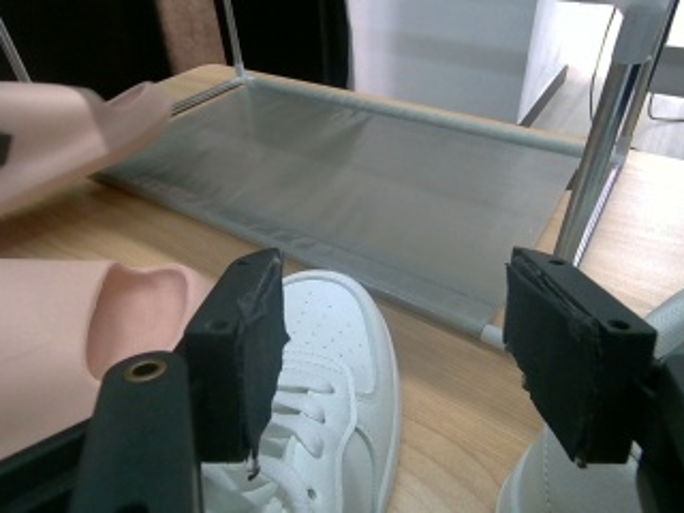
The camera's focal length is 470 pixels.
Determine whether the white sneaker at pixel (332, 428) is positioned at a distance of less than 0.087 m from the camera. Return JSON.
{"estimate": false}
I'm trying to tell which is farther from the camera, the spot at pixel (445, 69) or the spot at pixel (591, 78). Return JSON.
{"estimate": "spot at pixel (591, 78)"}
Hey, which is nearer the camera, the spot at pixel (9, 216) or the spot at pixel (511, 52)? Return JSON.
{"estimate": "spot at pixel (9, 216)"}
In this photo, does the spot at pixel (58, 216) lie less than 0.5 m from the point the shot was taken from? Return JSON.
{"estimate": true}
Now find how far the white sneaker at pixel (332, 428) is from the spot at pixel (511, 52). I need it in meters. Return JSON.
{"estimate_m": 1.72}
Which of the spot at pixel (640, 163) or the spot at pixel (501, 409) is the shorter distance from the camera? Return JSON.
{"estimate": "spot at pixel (501, 409)"}
How far apart, point to point, are the spot at pixel (640, 163) and the spot at pixel (501, 409)? I need it in meters. Return JSON.
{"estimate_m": 0.30}
Length of the straight line joining the spot at pixel (591, 78) and the spot at pixel (9, 216)? I need it in meters. Return JSON.
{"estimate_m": 2.42}
